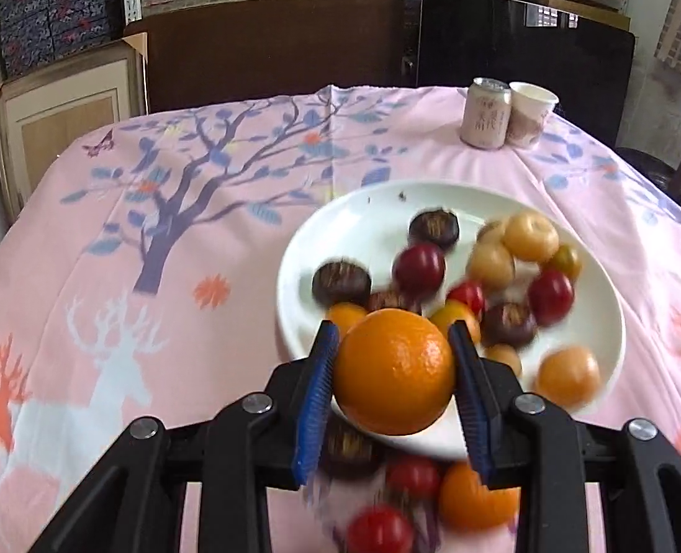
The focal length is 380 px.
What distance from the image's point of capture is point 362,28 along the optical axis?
3.329 feet

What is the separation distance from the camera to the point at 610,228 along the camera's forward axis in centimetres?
34.3

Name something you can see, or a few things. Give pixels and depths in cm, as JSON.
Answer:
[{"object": "red tomato", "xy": [379, 534], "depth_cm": 13.6}, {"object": "white plate", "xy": [334, 232], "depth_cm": 31.4}, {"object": "pink worktop", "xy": [87, 324], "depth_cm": 26.0}]

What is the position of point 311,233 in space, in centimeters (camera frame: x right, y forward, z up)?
(-2.3, 29.7, 3.4)

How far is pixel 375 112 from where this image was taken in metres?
0.552

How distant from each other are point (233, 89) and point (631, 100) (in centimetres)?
164.4

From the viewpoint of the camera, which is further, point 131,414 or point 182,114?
point 182,114

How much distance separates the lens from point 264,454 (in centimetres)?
7.1

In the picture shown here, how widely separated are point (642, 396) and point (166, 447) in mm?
297

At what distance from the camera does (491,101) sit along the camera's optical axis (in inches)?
17.06

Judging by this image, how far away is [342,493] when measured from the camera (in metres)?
0.191

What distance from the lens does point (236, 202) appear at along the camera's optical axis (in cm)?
37.9

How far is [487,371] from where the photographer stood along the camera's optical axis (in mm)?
90

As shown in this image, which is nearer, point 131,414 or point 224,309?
point 131,414

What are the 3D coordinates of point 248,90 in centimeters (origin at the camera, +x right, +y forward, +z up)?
(-30.5, 107.9, 57.1)

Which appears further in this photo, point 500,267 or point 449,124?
point 449,124

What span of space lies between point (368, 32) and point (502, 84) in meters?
0.777
